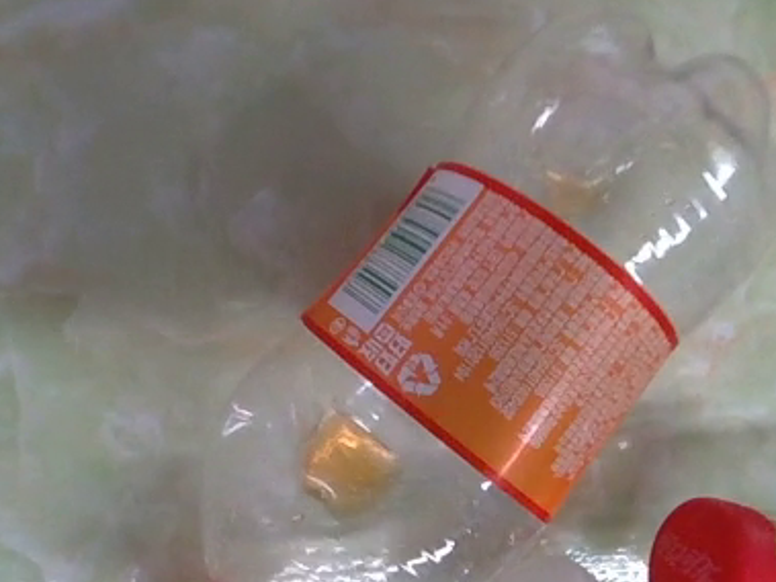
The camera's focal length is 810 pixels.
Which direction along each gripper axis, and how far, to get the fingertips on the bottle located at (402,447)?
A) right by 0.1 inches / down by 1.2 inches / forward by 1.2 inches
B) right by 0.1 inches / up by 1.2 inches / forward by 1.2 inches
A
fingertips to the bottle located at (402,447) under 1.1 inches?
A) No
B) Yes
A
